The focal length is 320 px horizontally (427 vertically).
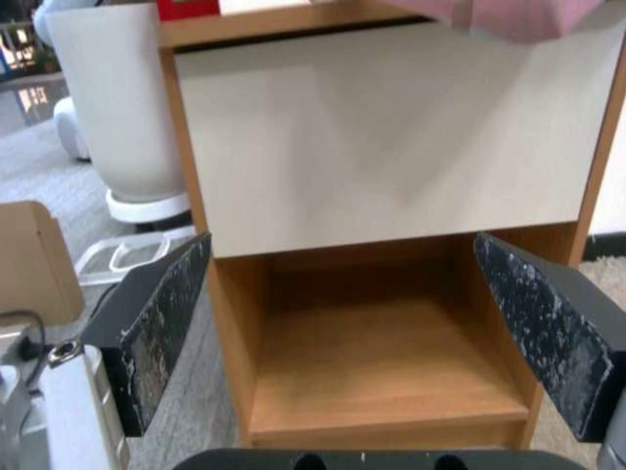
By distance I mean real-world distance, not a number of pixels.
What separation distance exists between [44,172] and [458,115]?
2.121 m

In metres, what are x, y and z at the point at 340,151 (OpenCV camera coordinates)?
(0.023, -0.054, 0.276)

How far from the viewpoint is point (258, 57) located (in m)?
0.246

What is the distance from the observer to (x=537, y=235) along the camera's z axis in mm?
374

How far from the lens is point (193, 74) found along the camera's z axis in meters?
0.248

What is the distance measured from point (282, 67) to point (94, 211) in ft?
4.205

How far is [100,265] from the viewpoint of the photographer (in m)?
0.901

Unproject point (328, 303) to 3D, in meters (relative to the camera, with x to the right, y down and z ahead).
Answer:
(0.029, 0.096, 0.598)

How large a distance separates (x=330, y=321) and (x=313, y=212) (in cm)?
29.6

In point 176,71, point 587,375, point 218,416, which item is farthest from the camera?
point 218,416

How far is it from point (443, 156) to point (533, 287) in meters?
0.205

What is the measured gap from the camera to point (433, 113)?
0.265 m

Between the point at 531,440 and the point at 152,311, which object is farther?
the point at 531,440

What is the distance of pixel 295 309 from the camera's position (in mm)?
596

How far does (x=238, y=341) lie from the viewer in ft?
1.295

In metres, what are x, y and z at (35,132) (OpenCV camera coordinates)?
(-2.147, -0.595, 2.436)

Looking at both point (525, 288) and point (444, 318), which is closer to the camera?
point (525, 288)

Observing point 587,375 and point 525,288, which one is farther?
point 525,288

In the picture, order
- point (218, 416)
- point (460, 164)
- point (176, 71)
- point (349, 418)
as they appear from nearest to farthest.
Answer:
point (176, 71) < point (460, 164) < point (349, 418) < point (218, 416)

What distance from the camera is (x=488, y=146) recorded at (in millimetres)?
277

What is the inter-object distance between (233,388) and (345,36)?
12.68 inches

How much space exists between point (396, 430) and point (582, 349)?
40.0cm

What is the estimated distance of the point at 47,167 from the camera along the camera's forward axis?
1.743 meters
